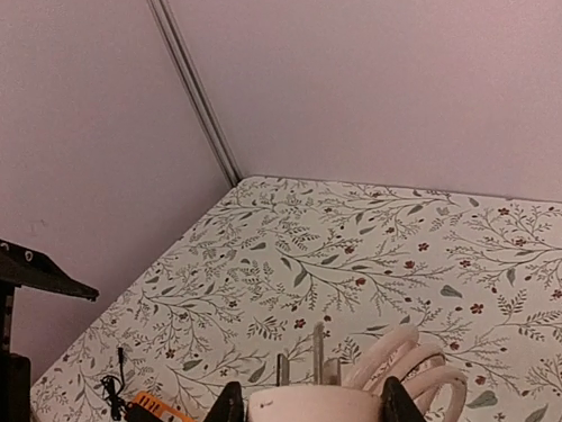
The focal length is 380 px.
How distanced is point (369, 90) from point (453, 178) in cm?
20.5

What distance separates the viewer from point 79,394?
52.6cm

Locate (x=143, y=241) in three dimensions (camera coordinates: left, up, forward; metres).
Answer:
(0.303, -0.067, 0.807)

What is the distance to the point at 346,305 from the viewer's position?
20.05 inches

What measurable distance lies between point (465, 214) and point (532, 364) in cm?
28.3

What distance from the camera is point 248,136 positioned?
0.85 meters

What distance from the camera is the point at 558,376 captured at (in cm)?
30.4

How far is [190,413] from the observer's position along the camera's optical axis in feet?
1.46

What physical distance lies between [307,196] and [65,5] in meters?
0.62

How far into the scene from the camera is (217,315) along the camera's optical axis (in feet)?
1.91

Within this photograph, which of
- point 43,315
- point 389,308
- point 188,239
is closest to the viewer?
point 389,308

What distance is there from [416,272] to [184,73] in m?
0.65

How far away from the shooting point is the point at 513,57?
41.6 centimetres

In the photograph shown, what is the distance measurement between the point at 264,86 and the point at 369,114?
22.4cm

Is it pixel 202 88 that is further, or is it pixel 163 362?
pixel 202 88

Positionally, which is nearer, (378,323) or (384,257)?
(378,323)

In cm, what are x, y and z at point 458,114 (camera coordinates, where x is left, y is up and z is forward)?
(-26.6, 14.6, 52.3)

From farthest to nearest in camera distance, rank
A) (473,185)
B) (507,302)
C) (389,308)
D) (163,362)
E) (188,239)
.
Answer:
(188,239) → (473,185) → (163,362) → (389,308) → (507,302)

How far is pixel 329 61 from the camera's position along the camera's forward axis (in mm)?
601

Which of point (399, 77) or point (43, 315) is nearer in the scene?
point (399, 77)

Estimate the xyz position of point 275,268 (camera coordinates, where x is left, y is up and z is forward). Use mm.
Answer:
(9, -94, 626)

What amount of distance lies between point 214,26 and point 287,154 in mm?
311

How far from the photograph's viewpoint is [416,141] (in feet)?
1.97
